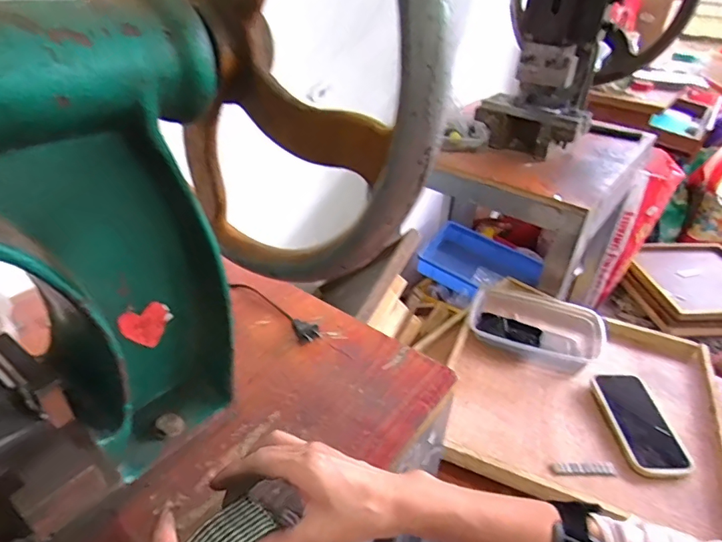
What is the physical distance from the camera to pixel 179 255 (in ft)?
1.345

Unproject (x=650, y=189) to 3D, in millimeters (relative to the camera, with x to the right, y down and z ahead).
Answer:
(810, -227, 1335)

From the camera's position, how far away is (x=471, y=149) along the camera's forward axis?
1.087 metres

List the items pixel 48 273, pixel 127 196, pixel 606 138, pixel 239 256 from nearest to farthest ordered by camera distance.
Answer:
pixel 48 273
pixel 127 196
pixel 239 256
pixel 606 138

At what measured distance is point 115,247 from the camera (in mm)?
365

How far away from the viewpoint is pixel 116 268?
0.369m

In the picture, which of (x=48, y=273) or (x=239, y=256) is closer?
(x=48, y=273)

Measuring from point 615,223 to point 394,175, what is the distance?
128.2cm

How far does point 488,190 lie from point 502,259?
0.594 metres

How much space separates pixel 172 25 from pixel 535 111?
889 mm

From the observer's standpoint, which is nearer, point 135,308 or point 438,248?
point 135,308

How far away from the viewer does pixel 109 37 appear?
0.911 ft

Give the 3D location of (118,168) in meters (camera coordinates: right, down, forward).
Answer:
(-0.176, -0.074, 0.346)

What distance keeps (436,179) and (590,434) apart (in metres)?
0.565

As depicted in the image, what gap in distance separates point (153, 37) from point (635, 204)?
1367mm

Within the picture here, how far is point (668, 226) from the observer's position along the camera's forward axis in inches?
83.08

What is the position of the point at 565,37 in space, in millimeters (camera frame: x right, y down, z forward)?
(438, -501, 1021)

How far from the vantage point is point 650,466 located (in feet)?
2.111

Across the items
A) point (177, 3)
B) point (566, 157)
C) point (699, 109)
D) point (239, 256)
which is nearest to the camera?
point (177, 3)

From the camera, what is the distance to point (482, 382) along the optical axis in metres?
0.754

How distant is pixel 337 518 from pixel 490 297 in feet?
2.120

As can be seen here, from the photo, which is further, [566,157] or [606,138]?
[606,138]

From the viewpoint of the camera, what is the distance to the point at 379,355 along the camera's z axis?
1.783ft
